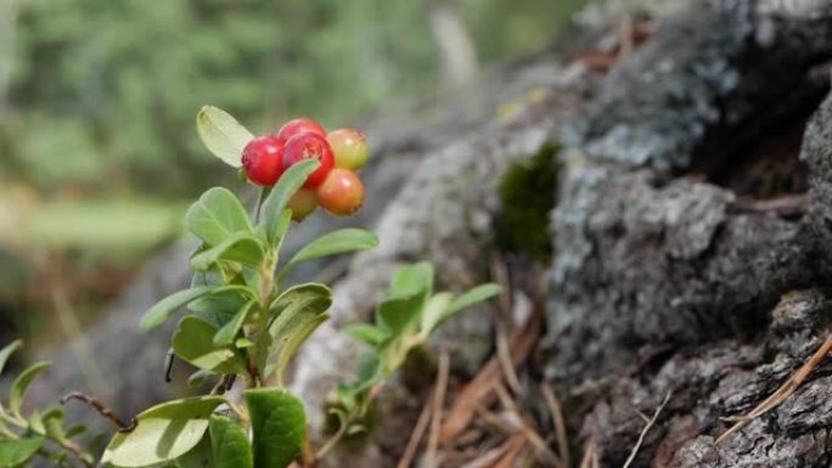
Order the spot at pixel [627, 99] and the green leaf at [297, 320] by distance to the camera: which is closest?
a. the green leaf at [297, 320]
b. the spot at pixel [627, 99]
a. the green leaf at [297, 320]
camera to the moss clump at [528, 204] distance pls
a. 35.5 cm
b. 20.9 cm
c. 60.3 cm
a. 35.5 cm
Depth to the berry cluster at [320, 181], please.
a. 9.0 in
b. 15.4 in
a. 9.0 in
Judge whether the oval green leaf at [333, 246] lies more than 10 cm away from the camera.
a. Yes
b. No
a. Yes
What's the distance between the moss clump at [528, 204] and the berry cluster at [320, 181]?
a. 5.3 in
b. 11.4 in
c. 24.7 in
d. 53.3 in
a. 5.3 in
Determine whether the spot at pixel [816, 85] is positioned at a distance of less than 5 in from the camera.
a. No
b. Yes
a. No
